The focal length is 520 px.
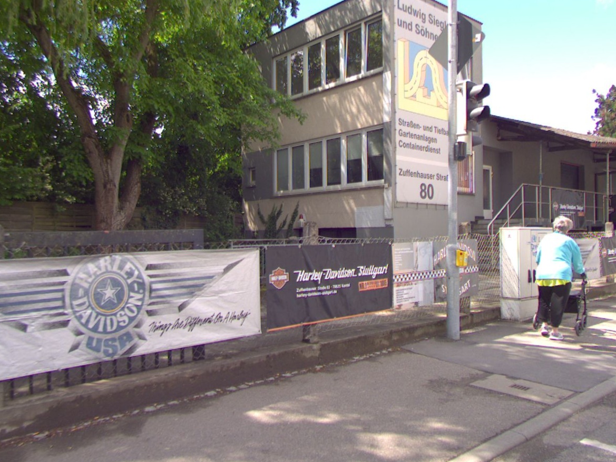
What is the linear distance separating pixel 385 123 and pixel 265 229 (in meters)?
6.36

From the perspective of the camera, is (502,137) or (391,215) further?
(502,137)

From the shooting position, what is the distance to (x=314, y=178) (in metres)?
21.6

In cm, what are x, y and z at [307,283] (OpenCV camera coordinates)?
(-1, 52, 547)

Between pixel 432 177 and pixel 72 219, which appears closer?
pixel 72 219

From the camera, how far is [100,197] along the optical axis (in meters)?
13.1

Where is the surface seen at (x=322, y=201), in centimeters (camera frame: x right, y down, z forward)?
(44, -93, 1722)

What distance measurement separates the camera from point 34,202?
1261 cm

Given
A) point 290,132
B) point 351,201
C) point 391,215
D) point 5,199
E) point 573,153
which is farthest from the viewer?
point 573,153

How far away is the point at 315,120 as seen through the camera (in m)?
17.4

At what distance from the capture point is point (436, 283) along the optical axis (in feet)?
23.2

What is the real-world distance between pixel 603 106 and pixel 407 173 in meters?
76.6

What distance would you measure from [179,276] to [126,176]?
33.9 feet

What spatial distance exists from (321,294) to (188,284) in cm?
161

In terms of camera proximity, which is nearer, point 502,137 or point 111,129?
point 111,129

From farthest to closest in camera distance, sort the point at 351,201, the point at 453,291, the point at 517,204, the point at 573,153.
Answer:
the point at 573,153, the point at 517,204, the point at 351,201, the point at 453,291

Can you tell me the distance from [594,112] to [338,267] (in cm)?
8525

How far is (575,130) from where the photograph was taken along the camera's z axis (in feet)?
54.2

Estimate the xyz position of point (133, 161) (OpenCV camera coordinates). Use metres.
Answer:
(-4.80, -1.84, 14.04)

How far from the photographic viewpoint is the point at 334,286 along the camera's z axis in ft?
19.0

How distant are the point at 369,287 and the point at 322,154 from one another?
1162 cm

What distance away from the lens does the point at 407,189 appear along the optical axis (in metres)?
15.5

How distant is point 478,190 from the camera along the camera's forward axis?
18.1 meters
